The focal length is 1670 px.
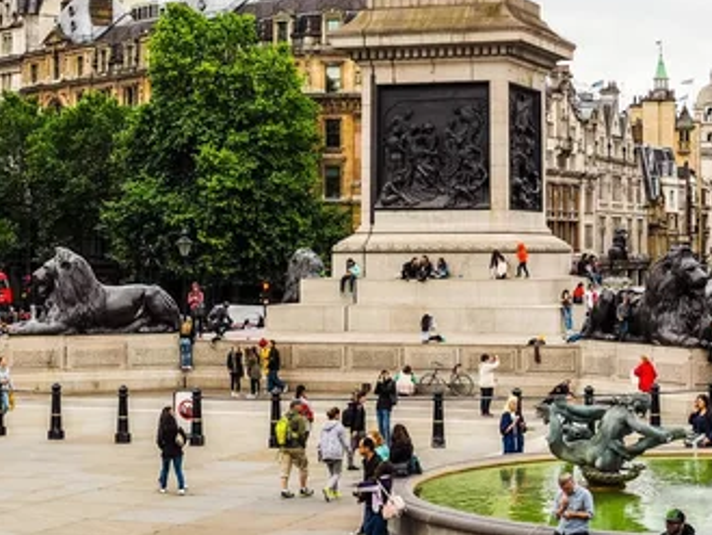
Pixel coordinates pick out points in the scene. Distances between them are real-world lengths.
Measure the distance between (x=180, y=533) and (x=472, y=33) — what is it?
23.0 metres

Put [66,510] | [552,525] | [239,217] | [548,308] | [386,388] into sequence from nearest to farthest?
[552,525] < [66,510] < [386,388] < [548,308] < [239,217]

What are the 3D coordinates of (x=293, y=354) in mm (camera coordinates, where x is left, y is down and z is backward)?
(1467, 2024, -39268)

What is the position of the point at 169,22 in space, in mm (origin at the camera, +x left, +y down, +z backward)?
(8891, -11688, -79972)

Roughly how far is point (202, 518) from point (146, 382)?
19486 millimetres

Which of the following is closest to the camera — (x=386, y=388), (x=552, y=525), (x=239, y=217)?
(x=552, y=525)

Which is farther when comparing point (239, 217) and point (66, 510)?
point (239, 217)

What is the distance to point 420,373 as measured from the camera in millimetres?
37694

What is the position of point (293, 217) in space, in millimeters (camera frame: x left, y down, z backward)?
(2886, -2294, -77078)

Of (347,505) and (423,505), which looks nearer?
(423,505)

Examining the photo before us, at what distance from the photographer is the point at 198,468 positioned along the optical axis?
26282 millimetres

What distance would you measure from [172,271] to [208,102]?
8.13 m

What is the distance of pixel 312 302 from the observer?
42.5 m

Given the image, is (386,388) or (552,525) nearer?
(552,525)

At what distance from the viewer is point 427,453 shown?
27.6 meters

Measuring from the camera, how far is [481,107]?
41.5 meters

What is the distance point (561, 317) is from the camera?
39947 millimetres

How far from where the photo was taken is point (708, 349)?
35.6 m

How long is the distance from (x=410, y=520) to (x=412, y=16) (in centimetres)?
2515

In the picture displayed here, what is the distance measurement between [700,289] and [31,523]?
63.0 feet

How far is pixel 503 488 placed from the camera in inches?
834

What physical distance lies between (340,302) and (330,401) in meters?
6.52

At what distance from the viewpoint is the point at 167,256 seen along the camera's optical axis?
77593mm
